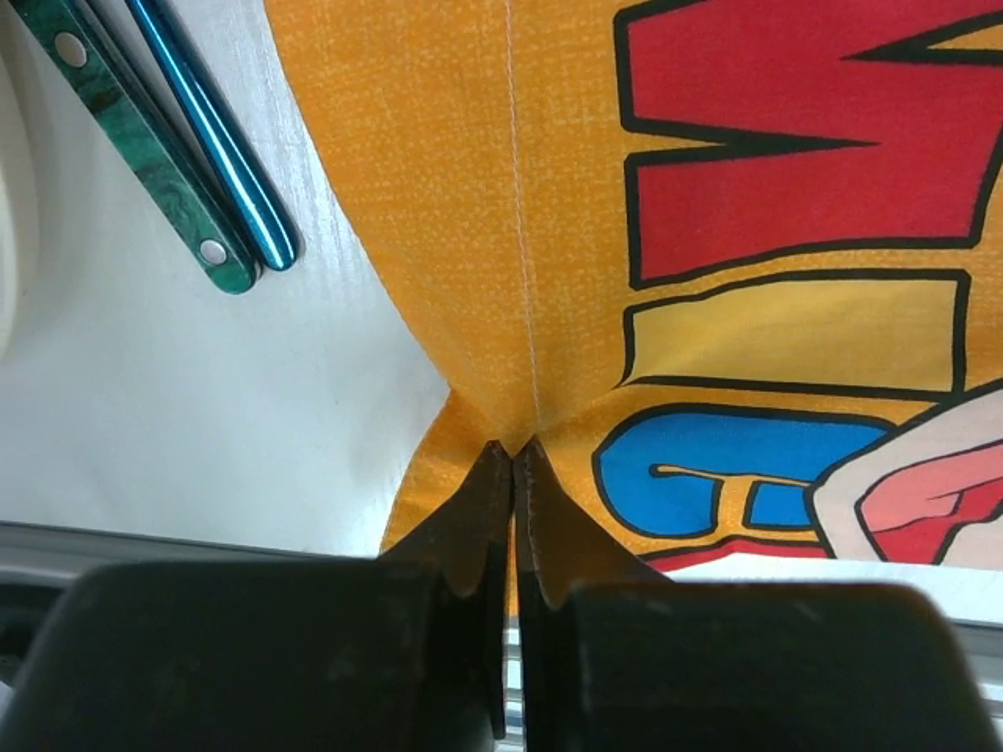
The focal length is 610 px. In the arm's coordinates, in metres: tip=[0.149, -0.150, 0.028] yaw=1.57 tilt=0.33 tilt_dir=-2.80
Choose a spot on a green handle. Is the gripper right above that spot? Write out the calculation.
Green handle: at (96, 69)
Going straight down, the gripper lands at: (521, 413)
Gap right in the image ≈ -0.085 m
Gap up in the image ≈ 0.084 m
Image right, in the arm's axes = (cos(yaw), sin(yaw)) = (cos(1.57), sin(1.57)) = (0.001, 1.000)
Image up, in the arm's axes = (-sin(yaw), cos(yaw)) = (-1.000, 0.001)
Move = gap right × image right + gap up × image up = -0.085 × (0.001, 1.000) + 0.084 × (-1.000, 0.001) = (-0.084, -0.085) m
New position = tip + move = (0.149, -0.150) + (-0.084, -0.085) = (0.065, -0.235) m
Distance to move = √((-0.084)² + (-0.085)²) = 0.120 m
Lined up (within 0.02 m)? 0.120 ≥ 0.02, so no
